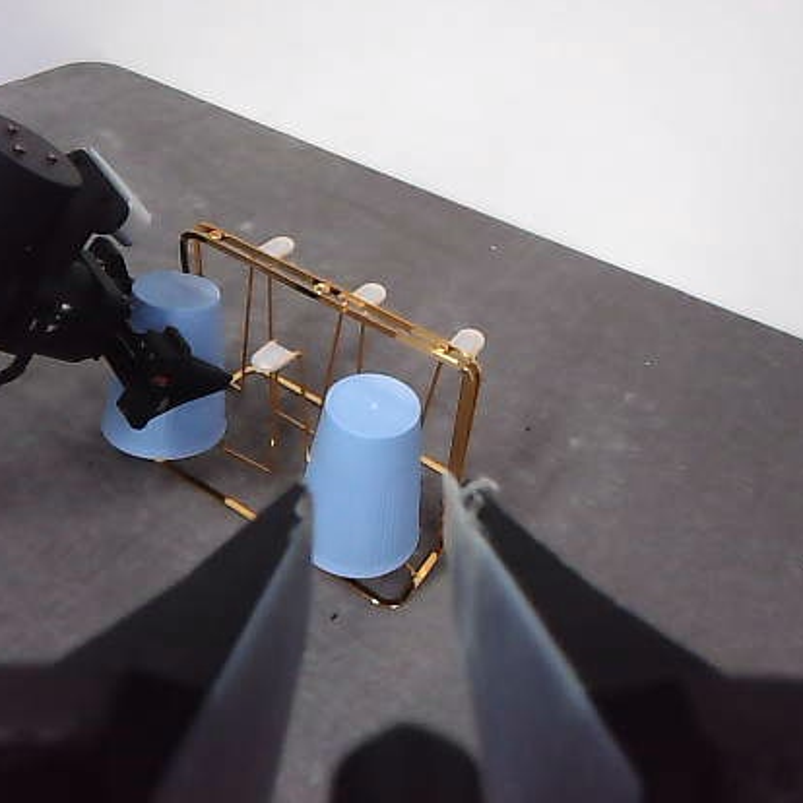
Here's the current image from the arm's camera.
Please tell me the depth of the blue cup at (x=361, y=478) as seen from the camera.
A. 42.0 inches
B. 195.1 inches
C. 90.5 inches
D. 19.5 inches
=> D
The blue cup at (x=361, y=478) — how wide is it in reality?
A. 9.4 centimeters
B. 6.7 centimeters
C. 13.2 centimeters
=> B
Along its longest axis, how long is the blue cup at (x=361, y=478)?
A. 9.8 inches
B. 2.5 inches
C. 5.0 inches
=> C
